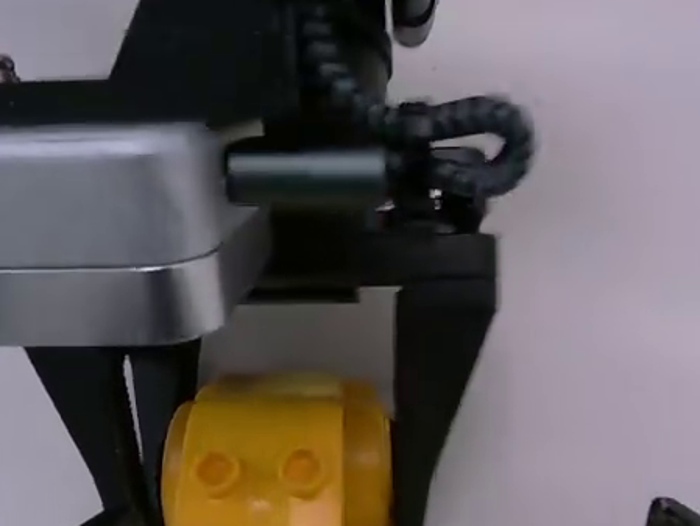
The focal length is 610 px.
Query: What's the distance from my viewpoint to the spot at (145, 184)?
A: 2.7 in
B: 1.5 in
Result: A
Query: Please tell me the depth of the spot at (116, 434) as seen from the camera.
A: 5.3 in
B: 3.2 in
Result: A
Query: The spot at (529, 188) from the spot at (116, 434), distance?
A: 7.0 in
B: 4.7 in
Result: A
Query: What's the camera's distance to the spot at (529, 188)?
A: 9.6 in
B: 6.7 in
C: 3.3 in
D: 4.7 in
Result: A
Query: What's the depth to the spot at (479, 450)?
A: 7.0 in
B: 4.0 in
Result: A
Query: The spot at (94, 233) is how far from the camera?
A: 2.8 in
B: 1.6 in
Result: A
